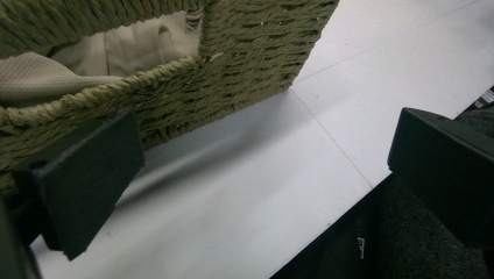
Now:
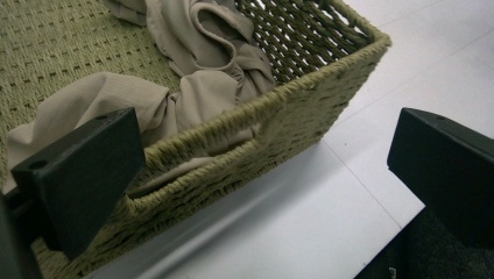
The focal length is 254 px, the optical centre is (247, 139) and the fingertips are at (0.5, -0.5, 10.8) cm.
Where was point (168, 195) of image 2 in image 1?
[66, 111]
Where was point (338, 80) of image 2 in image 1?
out of view
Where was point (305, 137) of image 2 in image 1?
[270, 78]
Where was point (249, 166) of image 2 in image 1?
[198, 104]
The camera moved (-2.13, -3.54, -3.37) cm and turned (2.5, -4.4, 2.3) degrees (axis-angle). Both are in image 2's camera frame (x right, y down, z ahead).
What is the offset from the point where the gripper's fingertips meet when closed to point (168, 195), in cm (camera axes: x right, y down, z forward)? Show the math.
Same point in image 1: (66, 111)
Lens distortion: small
Corrected for the turn = (66, 111) rotated by (-2.5, 4.4, -2.3) degrees = (94, 130)
Shift in x = 94 − 168 = -74 px
Pixels from centre = 94 − 247 = -153 px
Depth = (focal length × move right − pixels from centre × move ahead) / shift = (254 × (-2.13) − (-153) × (-3.37)) / (-74) = (-541.02 − 515.61) / (-74) = -1056.63 / (-74) = 14.3 cm
Right of the camera = (x − centre x) × depth / focal length = (168 − 247) × 14.3 / 254 = -4.4 cm
Down from the camera = (y − centre y) × depth / focal length = (195 − 139) × 14.3 / 254 = 3.2 cm
Offset = (right, down, depth) − fingertips = (-4.4, 3.2, 14.3) − (0.5, -0.5, 10.8) = (-4.9, 3.7, 3.5) cm
Between the fingers? no
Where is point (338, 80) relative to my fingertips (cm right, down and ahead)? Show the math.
Same point in image 1: out of view, so can't triangulate
Depth by eye ≈ 14.6 cm
Right of the camera = (x − centre x) × depth / focal length = (338 − 247) × 14.6 / 254 = 5.2 cm
Down from the camera = (y − centre y) × depth / focal length = (80 − 139) × 14.6 / 254 = -3.4 cm
Offset = (right, down, depth) − fingertips = (5.2, -3.4, 14.6) − (0.5, -0.5, 10.8) = (4.7, -2.9, 3.8) cm
Between the fingers? no
